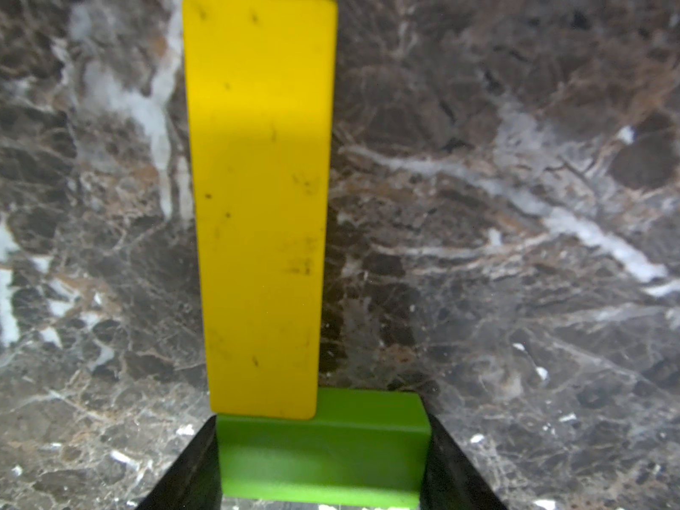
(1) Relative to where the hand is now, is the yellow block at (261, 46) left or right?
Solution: left
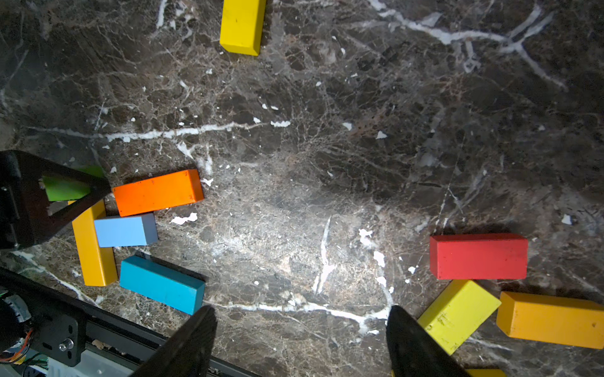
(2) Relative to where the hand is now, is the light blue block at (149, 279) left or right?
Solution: left
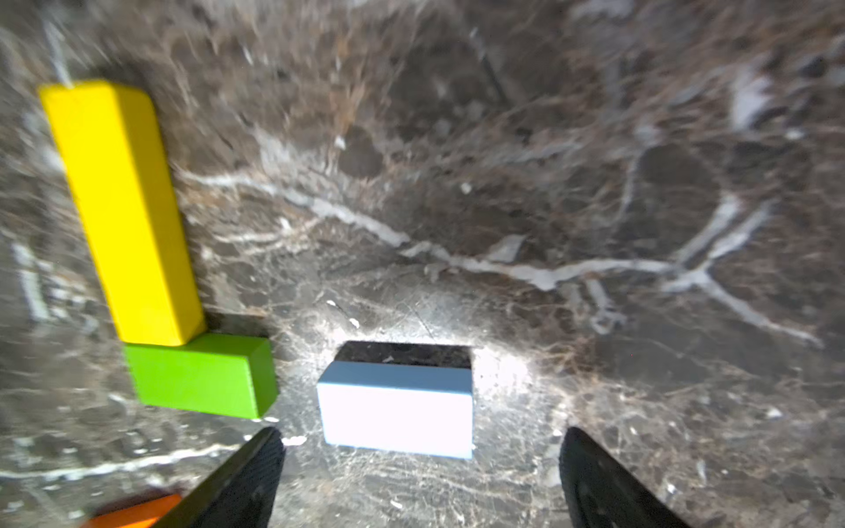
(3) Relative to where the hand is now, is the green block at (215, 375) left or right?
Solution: left
